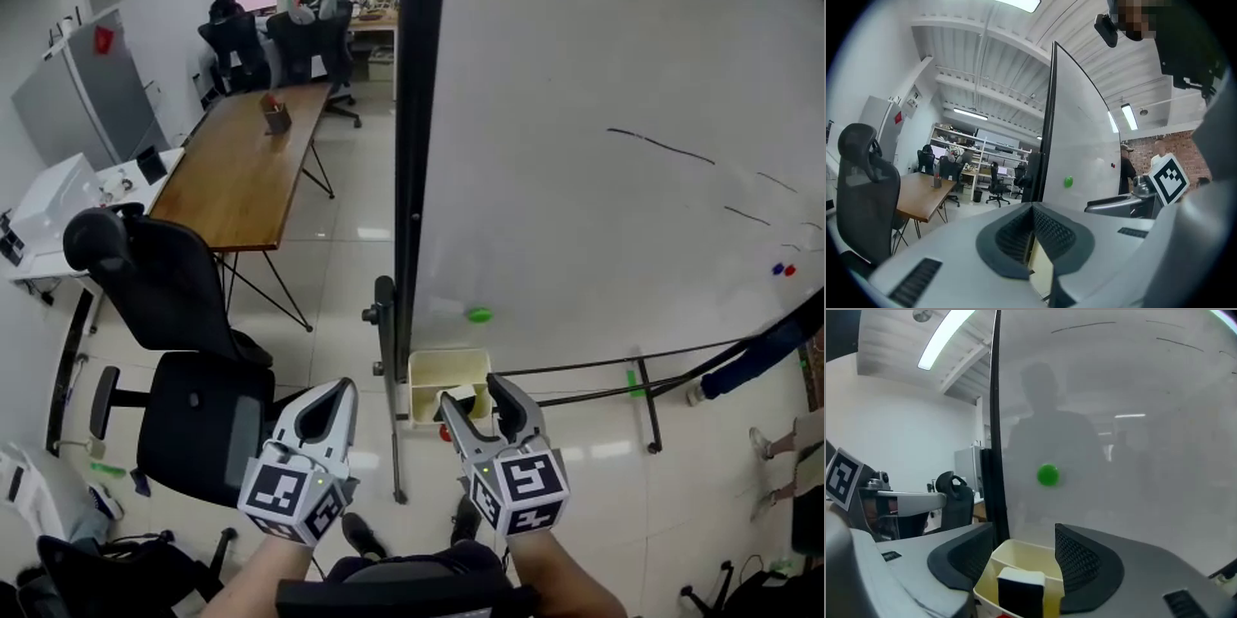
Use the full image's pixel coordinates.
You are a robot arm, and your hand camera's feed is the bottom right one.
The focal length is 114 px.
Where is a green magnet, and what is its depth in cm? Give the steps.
Pixel: (1046, 476)
Edge pixels: (1048, 464), (1048, 486)
Size in the image = 486 − 464 = 22 px
Physical size ≈ 3.0 cm
Distance = focal length × physical size / size in the image = 114 × 3.0 / 22 = 15.5 cm
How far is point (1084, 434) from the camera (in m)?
0.135
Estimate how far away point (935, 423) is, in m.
1.927
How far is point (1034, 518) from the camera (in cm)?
16.6
